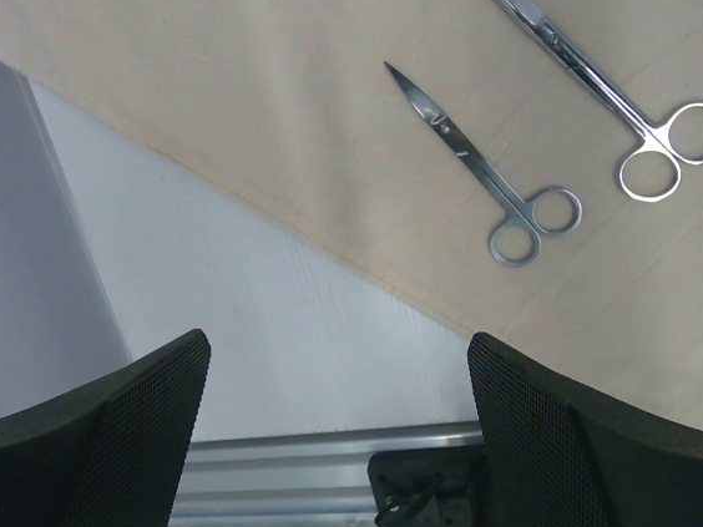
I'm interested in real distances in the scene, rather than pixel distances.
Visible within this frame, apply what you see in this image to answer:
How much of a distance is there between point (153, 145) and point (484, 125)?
196 mm

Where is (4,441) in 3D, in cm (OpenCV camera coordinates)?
(-4.8, 2.5, 6.5)

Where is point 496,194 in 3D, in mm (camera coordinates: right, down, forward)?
(80, -38, 272)

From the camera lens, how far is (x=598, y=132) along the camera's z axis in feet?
0.83

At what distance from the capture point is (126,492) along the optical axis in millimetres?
91

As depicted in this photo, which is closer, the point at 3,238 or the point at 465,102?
the point at 465,102

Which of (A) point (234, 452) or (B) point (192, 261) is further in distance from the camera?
(A) point (234, 452)

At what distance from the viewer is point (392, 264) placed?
0.29 m

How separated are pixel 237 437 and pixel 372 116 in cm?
25.2

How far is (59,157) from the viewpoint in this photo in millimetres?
316

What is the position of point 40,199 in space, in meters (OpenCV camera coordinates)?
(-0.214, -0.044, 0.328)

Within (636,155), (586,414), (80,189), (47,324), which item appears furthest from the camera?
(47,324)

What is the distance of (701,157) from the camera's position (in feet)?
0.81

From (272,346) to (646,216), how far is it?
0.24 m

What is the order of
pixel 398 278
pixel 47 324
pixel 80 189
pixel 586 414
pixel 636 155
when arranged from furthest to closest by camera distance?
pixel 47 324, pixel 80 189, pixel 398 278, pixel 636 155, pixel 586 414

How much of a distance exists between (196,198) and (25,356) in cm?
16.6

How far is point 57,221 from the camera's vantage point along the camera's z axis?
33.1cm

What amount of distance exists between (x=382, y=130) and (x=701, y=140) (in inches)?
6.32

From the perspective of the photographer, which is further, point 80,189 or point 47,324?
point 47,324

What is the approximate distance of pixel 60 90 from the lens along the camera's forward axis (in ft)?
0.98

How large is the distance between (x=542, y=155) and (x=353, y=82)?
109 millimetres

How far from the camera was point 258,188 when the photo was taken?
0.30m

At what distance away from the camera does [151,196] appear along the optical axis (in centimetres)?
31.3
